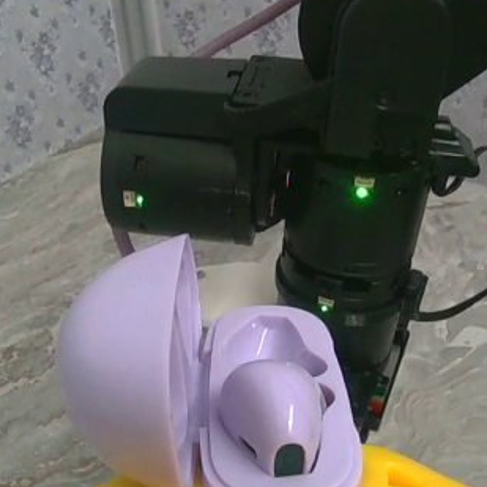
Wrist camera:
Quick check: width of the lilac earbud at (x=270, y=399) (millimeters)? 13 mm.
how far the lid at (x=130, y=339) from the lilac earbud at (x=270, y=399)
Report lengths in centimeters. 1.8 cm.
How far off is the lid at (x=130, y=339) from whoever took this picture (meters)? 0.072 m.
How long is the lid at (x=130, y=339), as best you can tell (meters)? 0.029 m.
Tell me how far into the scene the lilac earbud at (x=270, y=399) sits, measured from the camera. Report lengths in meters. 0.074 m.
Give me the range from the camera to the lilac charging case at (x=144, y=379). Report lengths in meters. 0.069 m.
